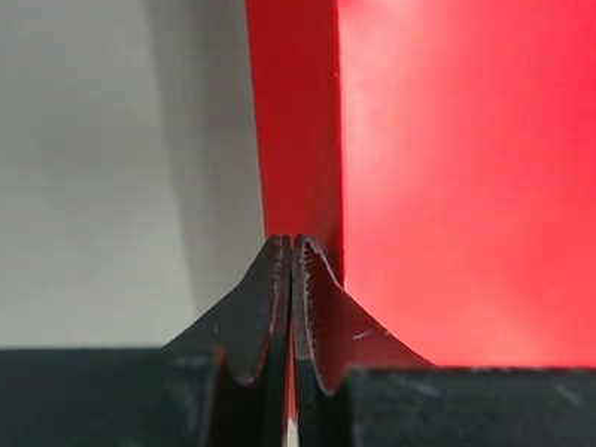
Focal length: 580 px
Which is farther from the spot the photo was taken from, the surface at (6, 261) or the surface at (449, 182)?
1: the surface at (6, 261)
2: the surface at (449, 182)
1
Which one is closer to the lens, the surface at (195, 260) or the surface at (409, 146), in this image?
1: the surface at (409, 146)
2: the surface at (195, 260)
1
the depth at the surface at (324, 191)?
1: 13.4 cm
2: 26.0 cm
1
Can you measure the surface at (324, 191) to the surface at (195, 260)?
1: 16.3 cm
2: 7.7 cm
2
Judging from the image, how far is the surface at (464, 14) from the surface at (386, 186)?
1: 1.6 cm
2: 4.0 cm
3: 2.5 cm
2
How much distance separates the camera from the surface at (386, 186)?
1: 7.8 cm
2: 4.7 cm
3: 2.9 cm
4: 12.8 cm
4
